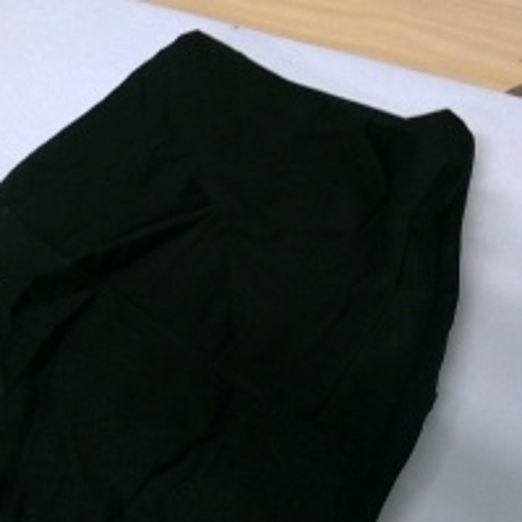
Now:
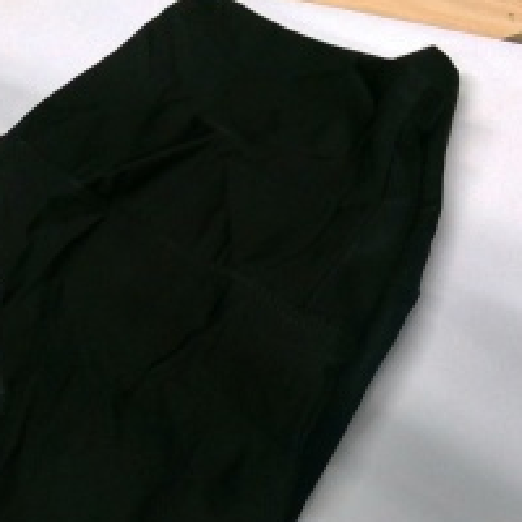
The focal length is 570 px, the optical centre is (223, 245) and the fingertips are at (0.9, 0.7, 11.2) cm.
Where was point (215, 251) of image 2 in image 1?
[216, 346]
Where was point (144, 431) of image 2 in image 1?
out of view
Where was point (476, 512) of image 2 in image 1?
out of view
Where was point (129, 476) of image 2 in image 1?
out of view
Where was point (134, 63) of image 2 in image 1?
[124, 115]
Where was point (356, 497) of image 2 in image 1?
out of view
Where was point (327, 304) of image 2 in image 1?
[340, 415]
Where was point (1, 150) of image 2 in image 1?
out of view
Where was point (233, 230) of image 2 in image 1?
[236, 321]
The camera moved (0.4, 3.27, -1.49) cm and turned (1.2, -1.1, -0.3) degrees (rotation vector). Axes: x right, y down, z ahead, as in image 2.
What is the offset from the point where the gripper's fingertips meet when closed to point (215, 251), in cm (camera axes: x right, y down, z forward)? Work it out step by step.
Same point in image 1: (216, 346)
Lens distortion: small
With the camera's turn undone = (216, 346) rotated by (-1.2, 1.1, 0.3) degrees = (226, 358)
Disparity in y = 358 - 251 = 107 px
Pixels from centre = 358 - 245 = 113 px
Depth = (focal length · move down - pixels from centre · move ahead) / disparity = (570 · 3.27 - 113 · (-1.49)) / 107 = (1863.9 - (-168.37)) / 107 = 2032.27 / 107 = 19.0 cm
Right of the camera = (x - centre x) · depth / focal length = (215 - 223) · 19.0 / 570 = -0.3 cm
Down from the camera = (y - centre y) · depth / focal length = (251 - 245) · 19.0 / 570 = 0.2 cm
Offset = (right, down, depth) - fingertips = (-0.3, 0.2, 19.0) - (0.9, 0.7, 11.2) = (-1.2, -0.5, 7.8) cm
Between the fingers? no
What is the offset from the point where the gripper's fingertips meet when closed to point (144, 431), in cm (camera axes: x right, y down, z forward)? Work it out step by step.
Same point in image 1: out of view, so can't triangulate
Depth ≈ 17.0 cm
Right of the camera = (x - centre x) · depth / focal length = (144 - 223) · 17.0 / 570 = -2.4 cm
Down from the camera = (y - centre y) · depth / focal length = (431 - 245) · 17.0 / 570 = 5.5 cm
Offset = (right, down, depth) - fingertips = (-2.4, 5.5, 17.0) - (0.9, 0.7, 11.2) = (-3.3, 4.8, 5.8) cm
Between the fingers? no
